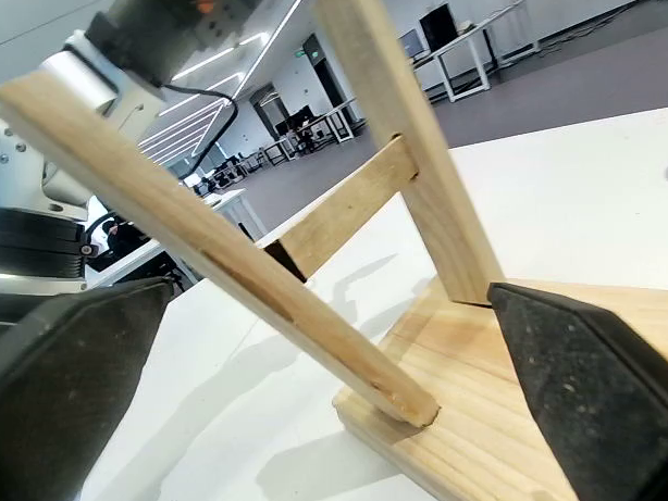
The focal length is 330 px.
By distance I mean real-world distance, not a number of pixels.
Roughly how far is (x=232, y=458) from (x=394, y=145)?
0.796ft

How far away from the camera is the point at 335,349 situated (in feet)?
0.442

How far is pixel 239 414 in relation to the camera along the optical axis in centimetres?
27.4

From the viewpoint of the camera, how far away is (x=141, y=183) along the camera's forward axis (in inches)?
4.12

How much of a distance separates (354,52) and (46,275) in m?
0.249

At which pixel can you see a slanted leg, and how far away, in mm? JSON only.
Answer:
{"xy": [206, 260], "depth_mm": 112}

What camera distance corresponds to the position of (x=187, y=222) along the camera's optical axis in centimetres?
10.9

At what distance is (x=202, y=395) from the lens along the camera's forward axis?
32.9cm

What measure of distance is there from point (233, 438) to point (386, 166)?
0.762ft

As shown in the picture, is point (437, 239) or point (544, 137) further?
point (544, 137)

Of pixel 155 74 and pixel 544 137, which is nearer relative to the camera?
pixel 155 74

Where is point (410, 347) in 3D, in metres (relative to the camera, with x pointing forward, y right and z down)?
(0.213, 0.050, 0.064)

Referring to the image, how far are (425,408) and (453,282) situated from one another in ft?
0.299

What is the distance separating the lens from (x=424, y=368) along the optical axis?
0.193m

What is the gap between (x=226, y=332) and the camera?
424 mm

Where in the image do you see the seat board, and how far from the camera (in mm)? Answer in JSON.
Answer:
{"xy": [498, 423], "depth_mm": 146}

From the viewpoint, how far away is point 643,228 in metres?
0.227

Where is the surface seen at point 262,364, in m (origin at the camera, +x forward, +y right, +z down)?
(0.322, -0.071, 0.114)
